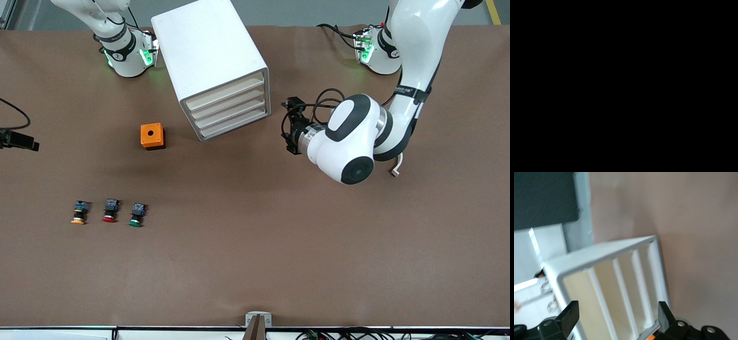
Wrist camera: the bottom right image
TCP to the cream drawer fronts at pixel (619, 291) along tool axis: 7.2in
